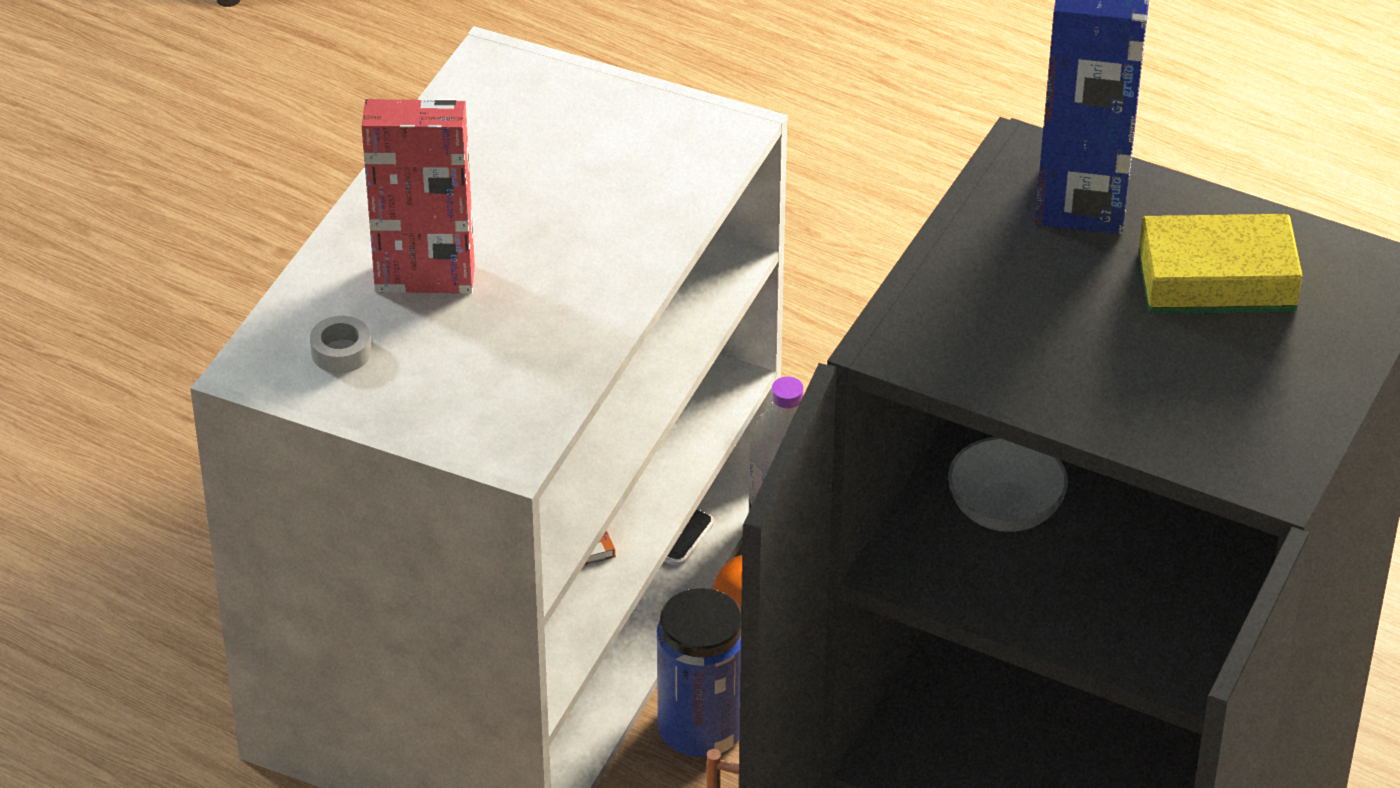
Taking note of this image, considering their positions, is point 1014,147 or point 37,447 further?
point 37,447

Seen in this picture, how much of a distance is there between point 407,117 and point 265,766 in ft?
2.27

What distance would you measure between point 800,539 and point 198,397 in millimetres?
597

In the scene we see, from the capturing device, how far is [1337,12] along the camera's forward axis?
4.18 m

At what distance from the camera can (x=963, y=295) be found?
2761 millimetres

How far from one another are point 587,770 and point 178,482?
0.56 m

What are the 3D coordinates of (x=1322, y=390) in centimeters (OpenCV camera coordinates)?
(45.9, -0.3, 268.7)

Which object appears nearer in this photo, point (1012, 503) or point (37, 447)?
point (1012, 503)

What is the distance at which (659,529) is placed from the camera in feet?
11.00

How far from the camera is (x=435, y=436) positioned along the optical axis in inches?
118.14

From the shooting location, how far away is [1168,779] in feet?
9.94

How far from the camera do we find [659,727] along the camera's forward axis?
3381 millimetres

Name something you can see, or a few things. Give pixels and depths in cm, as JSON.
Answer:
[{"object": "jar", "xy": [699, 672], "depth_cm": 328.6}]

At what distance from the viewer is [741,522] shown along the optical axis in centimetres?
357.5

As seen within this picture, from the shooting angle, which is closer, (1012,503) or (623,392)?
(1012,503)

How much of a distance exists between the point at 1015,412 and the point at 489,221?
0.69 m

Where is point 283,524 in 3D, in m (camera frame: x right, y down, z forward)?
(-0.356, 0.111, 3.110)

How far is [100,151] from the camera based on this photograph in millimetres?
3995
